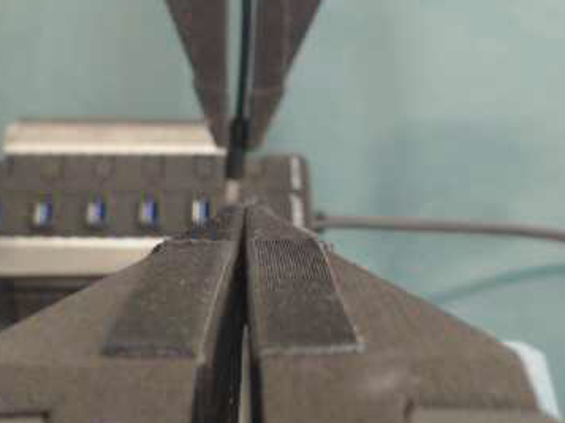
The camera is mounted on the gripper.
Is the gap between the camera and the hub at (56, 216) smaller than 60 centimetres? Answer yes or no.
yes
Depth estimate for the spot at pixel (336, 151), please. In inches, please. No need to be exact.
It's roughly 18 inches from the lens.
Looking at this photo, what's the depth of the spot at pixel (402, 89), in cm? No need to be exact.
Somewhere near 49 centimetres.
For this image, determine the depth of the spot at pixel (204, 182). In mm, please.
Roughly 392 millimetres.
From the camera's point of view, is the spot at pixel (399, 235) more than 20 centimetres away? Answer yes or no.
yes
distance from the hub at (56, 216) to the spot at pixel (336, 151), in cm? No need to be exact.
Just about 14 centimetres.
